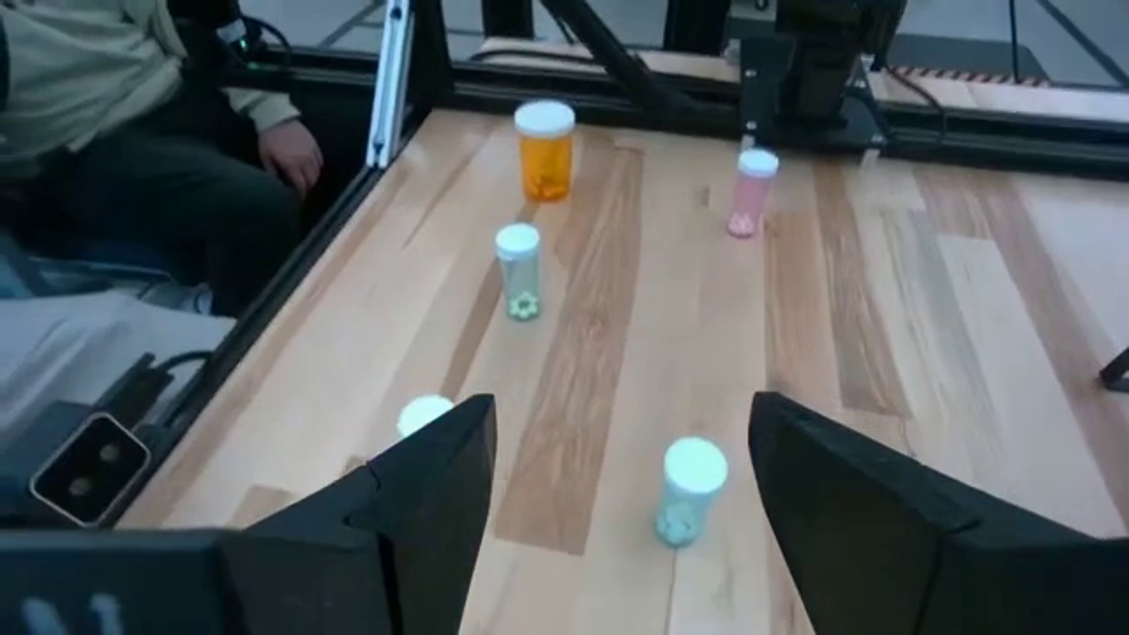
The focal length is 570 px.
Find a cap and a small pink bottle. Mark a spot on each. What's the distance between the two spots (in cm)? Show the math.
Cap: pixel (542, 117), depth: about 43.2 cm
Small pink bottle: pixel (759, 164), depth: about 39.7 cm
Gap in the image plane: about 16.0 cm
Depth gap = 43.2 - 39.7 = 3.5 cm
Distance = sqrt(gap in the image plane^2 + depth gap^2) = sqrt(16.0^2 + 3.5^2) = 16.4 cm
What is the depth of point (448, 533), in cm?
7.7
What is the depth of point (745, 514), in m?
0.289
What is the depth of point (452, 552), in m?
0.079
